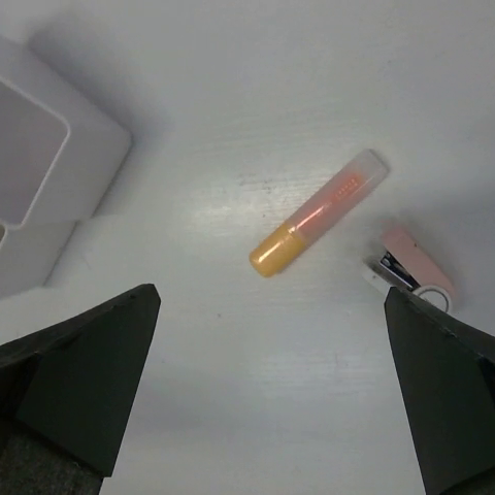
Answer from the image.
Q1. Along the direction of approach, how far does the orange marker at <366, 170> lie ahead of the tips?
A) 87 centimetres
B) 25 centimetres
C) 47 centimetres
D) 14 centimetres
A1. D) 14 centimetres

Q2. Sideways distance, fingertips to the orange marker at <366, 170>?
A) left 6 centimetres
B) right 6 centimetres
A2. B) right 6 centimetres

